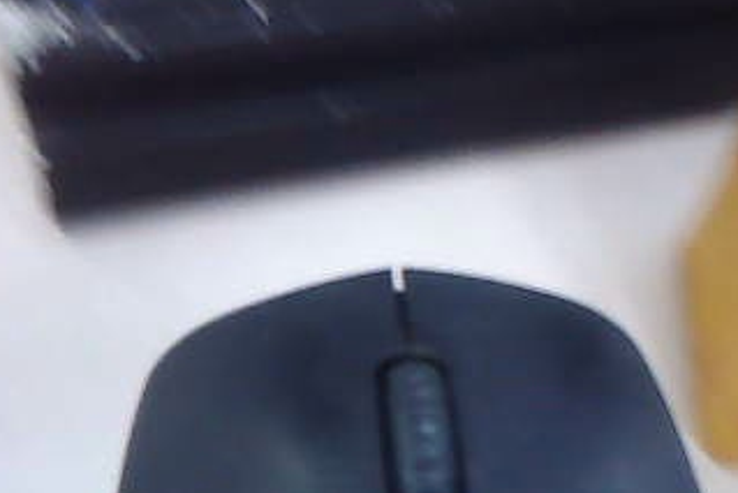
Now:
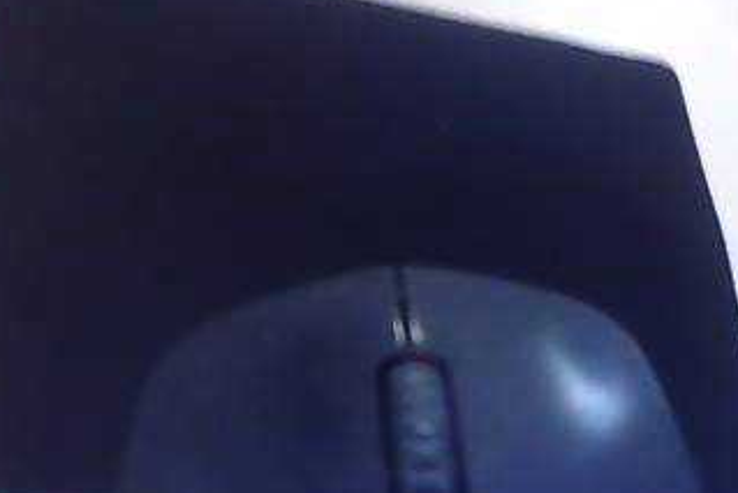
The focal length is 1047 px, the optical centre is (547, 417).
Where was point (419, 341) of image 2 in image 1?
moved
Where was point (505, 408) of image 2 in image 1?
moved
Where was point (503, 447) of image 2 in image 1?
moved
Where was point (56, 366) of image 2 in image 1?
out of view
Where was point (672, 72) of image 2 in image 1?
out of view
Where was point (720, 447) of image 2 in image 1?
out of view
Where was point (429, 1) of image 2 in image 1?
out of view
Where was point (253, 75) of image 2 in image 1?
out of view
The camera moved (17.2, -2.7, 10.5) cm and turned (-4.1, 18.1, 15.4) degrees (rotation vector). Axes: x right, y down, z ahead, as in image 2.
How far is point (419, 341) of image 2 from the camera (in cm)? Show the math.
Same point in image 1: it moved, so can't triangulate
Depth by eye ~ 10.6 cm
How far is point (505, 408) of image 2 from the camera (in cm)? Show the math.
Same point in image 1: it moved, so can't triangulate
Depth by eye ~ 10.4 cm
